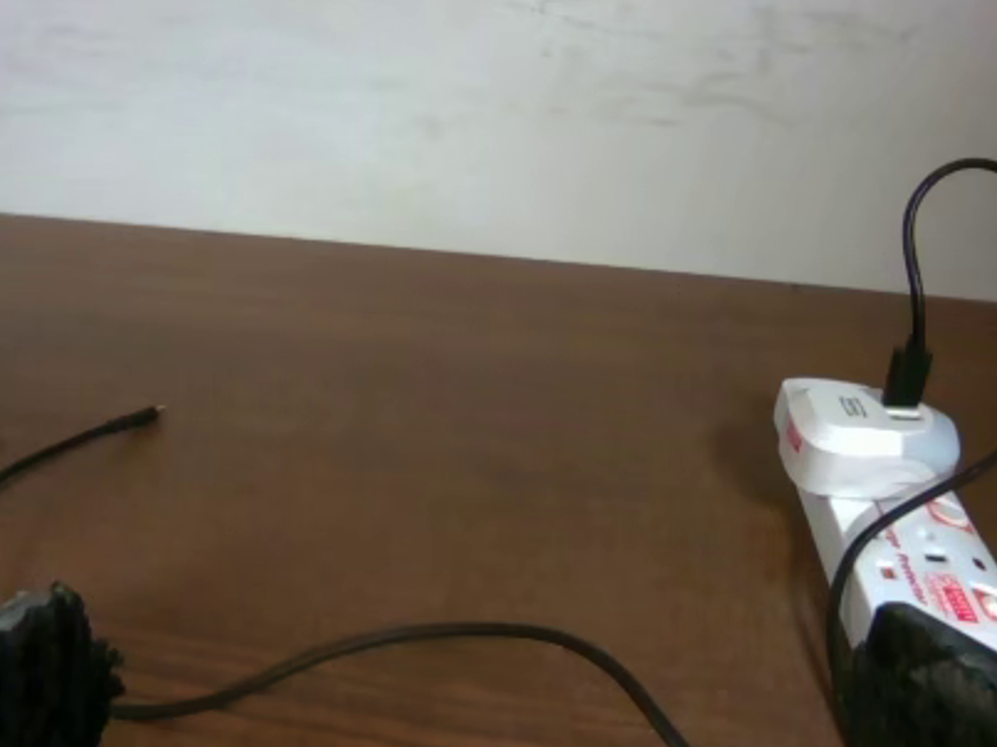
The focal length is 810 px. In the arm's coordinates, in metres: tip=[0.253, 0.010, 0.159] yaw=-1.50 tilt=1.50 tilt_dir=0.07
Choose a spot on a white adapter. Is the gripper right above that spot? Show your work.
White adapter: at (862, 434)
Where the gripper would land: below the image
Gap right in the image ~ 0.167 m
Gap up in the image ~ 0.216 m
Image right, in the arm's axes = (cos(yaw), sin(yaw)) = (cos(-1.50), sin(-1.50)) = (0.071, -0.997)
Image up, in the arm's axes = (-sin(yaw), cos(yaw)) = (0.997, 0.071)
Move = gap right * image right + gap up * image up = 0.167 * (0.071, -0.997) + 0.216 * (0.997, 0.071) = (0.227, -0.151) m
Target = tip + move = (0.253, 0.010) + (0.227, -0.151) = (0.480, -0.141) m
Distance to move = sqrt(0.227**2 + (-0.151)**2) = 0.273 m
Lined up (within 0.02 m)? 0.273 >= 0.02, so no
